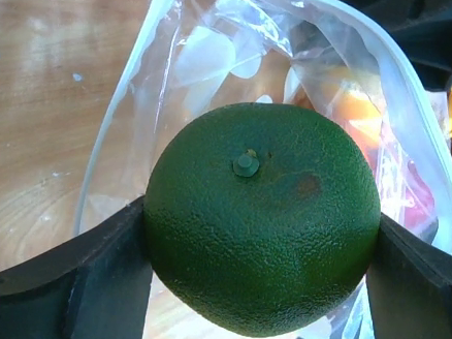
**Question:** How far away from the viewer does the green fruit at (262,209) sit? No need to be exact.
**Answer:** 11 cm from the camera.

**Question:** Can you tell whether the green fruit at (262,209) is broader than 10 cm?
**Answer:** nope

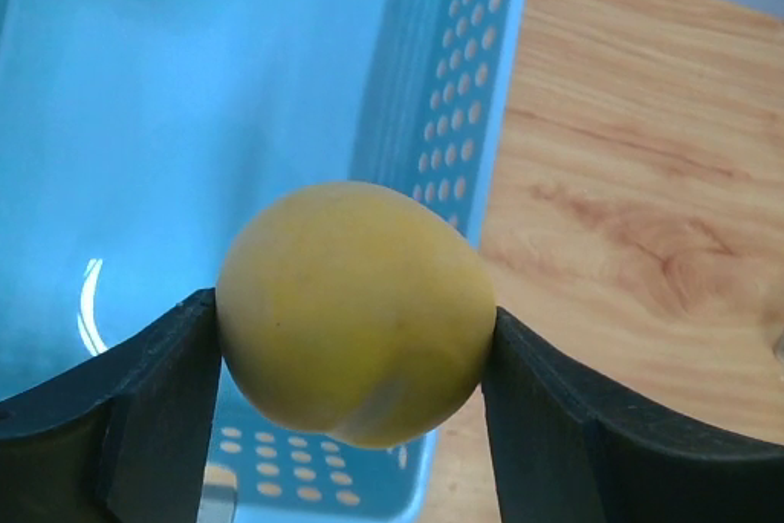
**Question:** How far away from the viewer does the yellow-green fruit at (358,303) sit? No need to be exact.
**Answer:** 11 cm from the camera.

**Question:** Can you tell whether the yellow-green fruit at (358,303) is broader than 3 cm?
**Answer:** yep

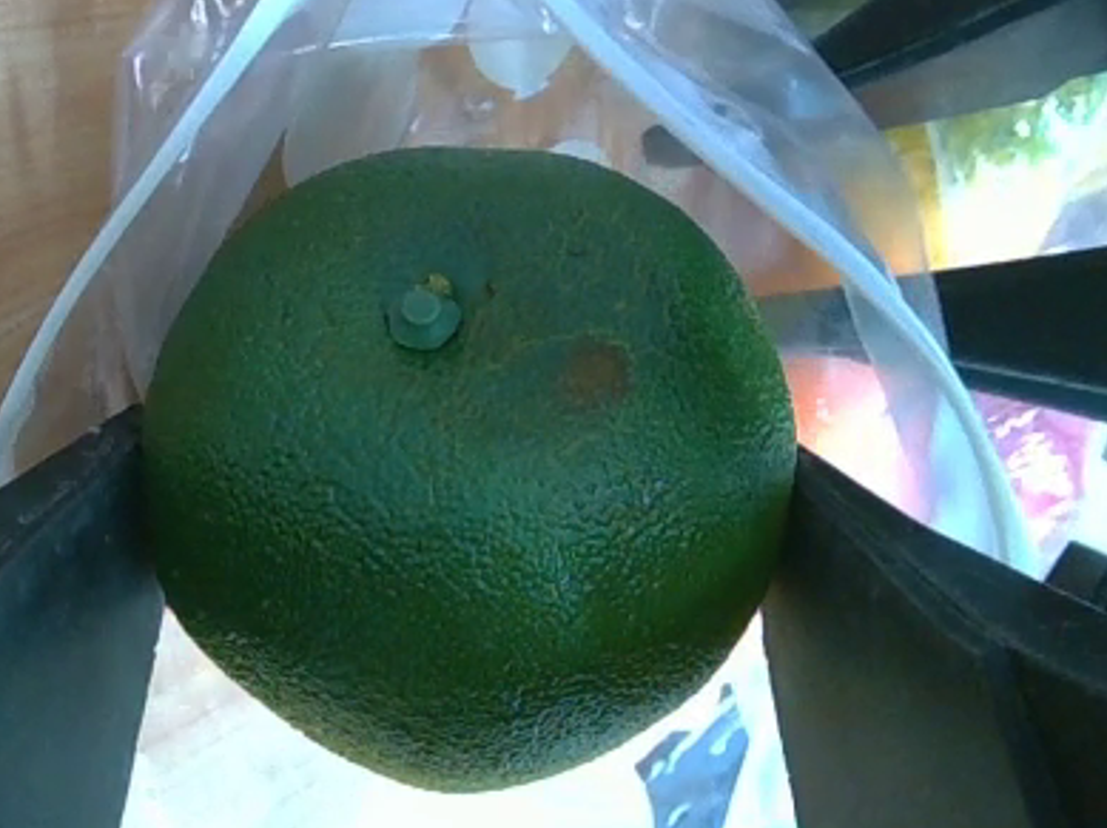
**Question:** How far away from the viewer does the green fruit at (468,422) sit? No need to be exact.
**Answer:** 10 cm from the camera.

